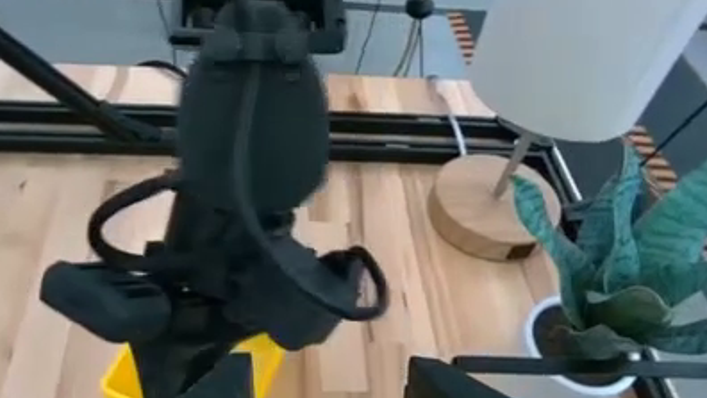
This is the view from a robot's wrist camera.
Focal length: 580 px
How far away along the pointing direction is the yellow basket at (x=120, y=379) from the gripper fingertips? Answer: The forward distance from the fingertips along the tool axis to the yellow basket at (x=120, y=379) is 31.2 cm.
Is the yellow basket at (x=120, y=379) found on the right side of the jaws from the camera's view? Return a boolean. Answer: False
